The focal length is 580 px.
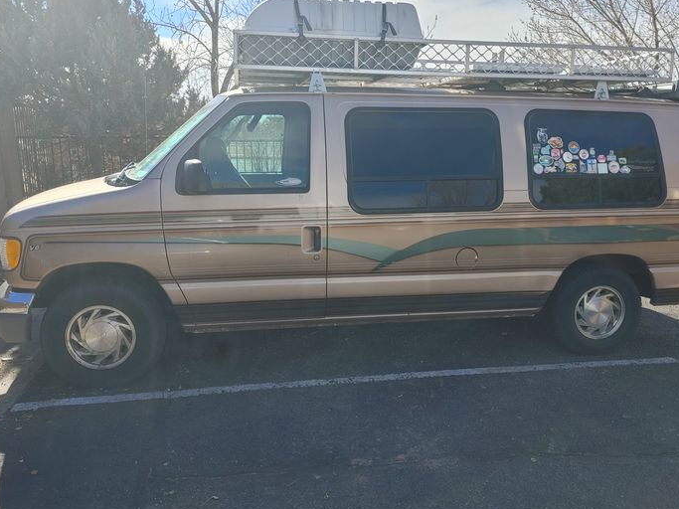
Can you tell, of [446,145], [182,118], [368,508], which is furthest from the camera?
[182,118]

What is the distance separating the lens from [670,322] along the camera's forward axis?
5.72 m

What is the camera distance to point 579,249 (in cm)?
458

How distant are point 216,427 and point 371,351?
1.64 metres

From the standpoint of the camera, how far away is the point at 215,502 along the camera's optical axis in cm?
299

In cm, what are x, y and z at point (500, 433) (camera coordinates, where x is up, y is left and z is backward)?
(-112, -101, -363)

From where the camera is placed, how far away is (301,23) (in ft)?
13.8

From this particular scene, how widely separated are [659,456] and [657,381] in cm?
117

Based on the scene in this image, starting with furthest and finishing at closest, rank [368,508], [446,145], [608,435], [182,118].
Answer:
[182,118] > [446,145] > [608,435] > [368,508]

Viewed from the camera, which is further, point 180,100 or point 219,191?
point 180,100

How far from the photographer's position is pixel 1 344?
16.9 feet

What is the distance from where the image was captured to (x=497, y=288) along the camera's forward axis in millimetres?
4588

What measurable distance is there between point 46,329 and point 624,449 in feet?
12.6

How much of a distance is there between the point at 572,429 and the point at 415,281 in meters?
1.49

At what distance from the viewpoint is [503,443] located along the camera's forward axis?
3.52 metres

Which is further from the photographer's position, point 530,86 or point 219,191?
point 530,86

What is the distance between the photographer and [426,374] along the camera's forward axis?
4500mm

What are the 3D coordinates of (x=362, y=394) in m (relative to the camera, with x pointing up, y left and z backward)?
(-1.00, -0.16, -4.18)

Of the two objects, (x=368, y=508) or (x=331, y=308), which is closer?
(x=368, y=508)

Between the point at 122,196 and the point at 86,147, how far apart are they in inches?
247

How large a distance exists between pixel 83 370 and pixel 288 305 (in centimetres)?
151

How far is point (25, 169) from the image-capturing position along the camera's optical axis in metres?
9.25

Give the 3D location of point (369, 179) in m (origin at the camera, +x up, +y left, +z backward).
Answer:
(0.55, -0.22, -4.23)
